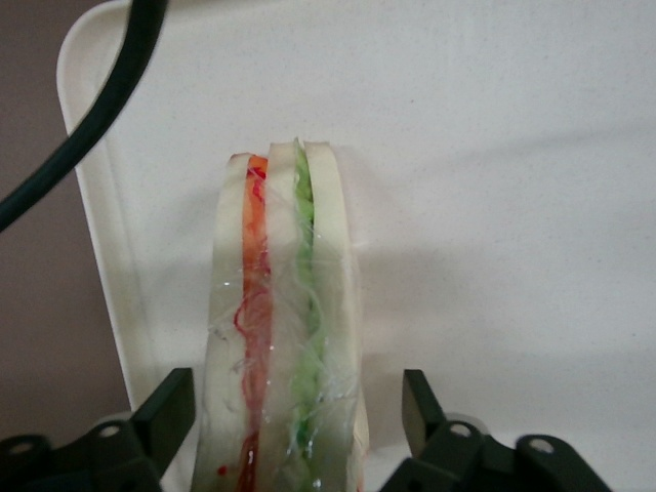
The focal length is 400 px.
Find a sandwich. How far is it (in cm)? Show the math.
Pixel: (282, 339)
Opposite edges: (209, 312), (359, 326)
Apparent size = √((359 − 209)² + (326 − 312)²) = 151 px
True size ≈ 5.0 cm
Depth = focal length × true size / apparent size = 400 × 5.0 / 151 = 13.2 cm
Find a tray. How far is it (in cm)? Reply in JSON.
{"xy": [492, 205], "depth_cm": 17.2}
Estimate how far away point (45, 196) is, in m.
0.20
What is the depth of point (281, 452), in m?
0.12
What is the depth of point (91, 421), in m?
0.23
